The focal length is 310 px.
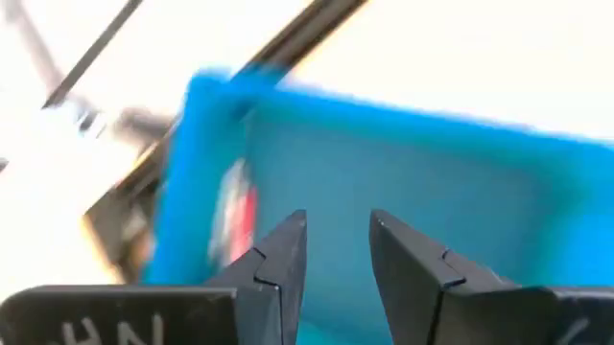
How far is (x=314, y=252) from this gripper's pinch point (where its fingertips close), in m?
0.134

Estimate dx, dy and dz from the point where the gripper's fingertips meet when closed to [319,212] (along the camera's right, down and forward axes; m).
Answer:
(-0.002, 0.008, 0.126)

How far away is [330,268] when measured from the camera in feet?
0.764

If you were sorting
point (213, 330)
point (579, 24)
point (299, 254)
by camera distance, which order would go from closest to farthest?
1. point (213, 330)
2. point (299, 254)
3. point (579, 24)

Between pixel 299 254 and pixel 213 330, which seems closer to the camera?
pixel 213 330

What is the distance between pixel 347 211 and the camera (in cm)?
22.9

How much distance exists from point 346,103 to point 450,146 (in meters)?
0.083

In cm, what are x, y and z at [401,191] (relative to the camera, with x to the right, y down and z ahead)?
(6.4, 1.0, 21.7)

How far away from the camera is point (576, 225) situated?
0.590ft

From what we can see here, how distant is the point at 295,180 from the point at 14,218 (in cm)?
35.7

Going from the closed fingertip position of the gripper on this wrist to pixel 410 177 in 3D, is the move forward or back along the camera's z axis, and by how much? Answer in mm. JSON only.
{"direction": "forward", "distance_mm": 106}

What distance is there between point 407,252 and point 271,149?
188 mm

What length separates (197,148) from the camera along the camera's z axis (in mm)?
212

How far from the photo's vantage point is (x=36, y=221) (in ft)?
1.125

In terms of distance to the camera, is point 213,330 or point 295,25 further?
point 295,25

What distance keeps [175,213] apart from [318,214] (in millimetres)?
102

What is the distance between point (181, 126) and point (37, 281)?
0.302 m

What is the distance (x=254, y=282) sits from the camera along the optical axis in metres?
0.060

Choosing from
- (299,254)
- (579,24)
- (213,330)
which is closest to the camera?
(213,330)

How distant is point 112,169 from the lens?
30.4 centimetres

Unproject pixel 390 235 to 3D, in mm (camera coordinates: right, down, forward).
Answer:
(22, 16, 83)

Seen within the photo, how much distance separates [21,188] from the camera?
356 mm

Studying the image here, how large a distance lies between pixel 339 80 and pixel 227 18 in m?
0.120

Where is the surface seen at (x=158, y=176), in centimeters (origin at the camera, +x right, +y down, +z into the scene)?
(-13.0, 0.0, 26.7)

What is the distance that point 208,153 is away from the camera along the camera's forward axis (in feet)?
0.741

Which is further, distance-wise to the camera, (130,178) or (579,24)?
(130,178)

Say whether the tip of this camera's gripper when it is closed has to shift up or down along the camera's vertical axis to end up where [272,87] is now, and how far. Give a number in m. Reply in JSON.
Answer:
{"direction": "up", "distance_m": 0.073}
